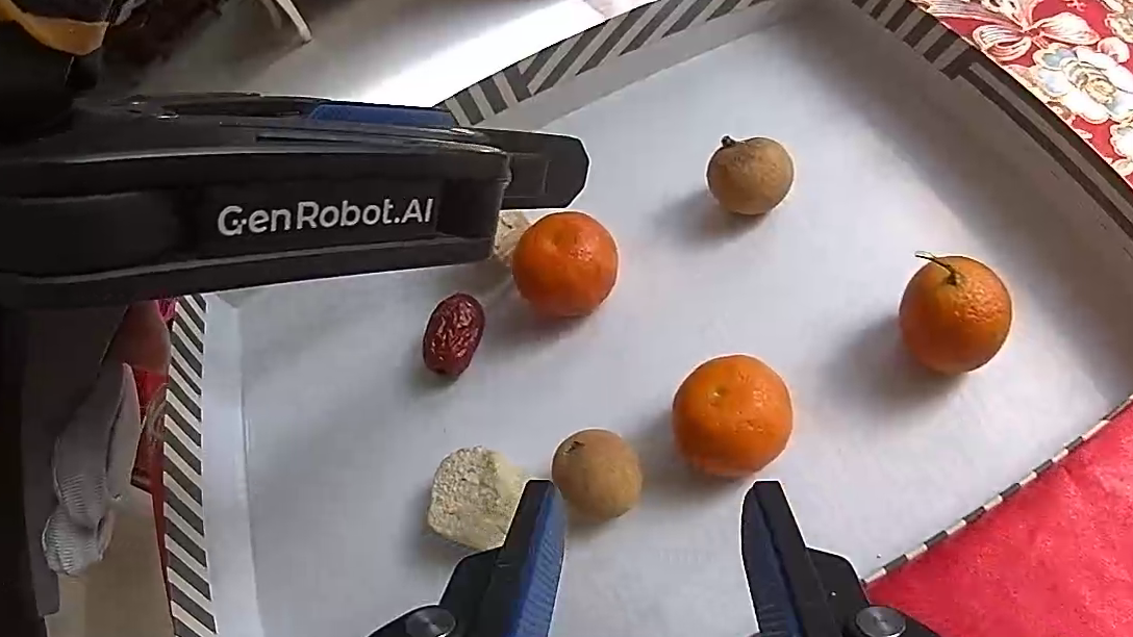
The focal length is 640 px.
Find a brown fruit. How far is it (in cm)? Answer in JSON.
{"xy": [749, 175], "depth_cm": 19.9}
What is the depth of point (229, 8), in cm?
291.3
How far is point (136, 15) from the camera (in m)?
2.703
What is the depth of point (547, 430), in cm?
19.7
